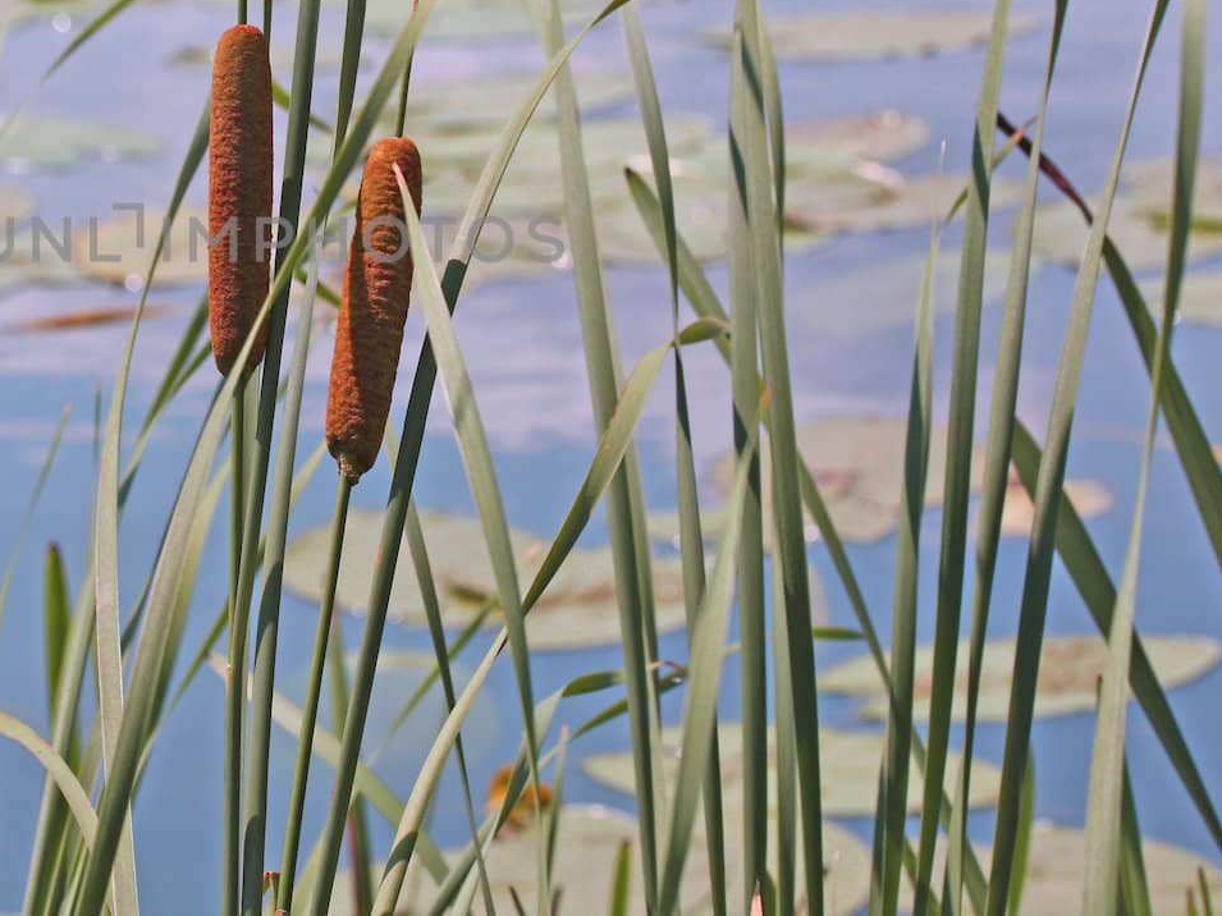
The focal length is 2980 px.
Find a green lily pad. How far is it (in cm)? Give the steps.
Location: (834, 772)
Opposite edges: (589, 759), (1002, 783)
Apparent span = sqrt((1002 - 589)^2 + (783 - 759)^2) = 414 px
Physical span ≈ 23.5 cm
Distance from the camera = focal length * physical span / apparent span = 2980 * 23.5 / 414 = 169.2 cm
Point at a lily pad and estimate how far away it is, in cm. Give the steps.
Location: (475, 578)
Opposite edges: (285, 550), (683, 608)
Apparent span = sqrt((683 - 285)^2 + (608 - 550)^2) = 402 px
Physical span ≈ 25.8 cm
Distance from the camera = focal length * physical span / apparent span = 2980 * 25.8 / 402 = 191.3 cm
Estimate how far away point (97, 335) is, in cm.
232.5
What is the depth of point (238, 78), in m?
0.952
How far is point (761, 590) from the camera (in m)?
1.048
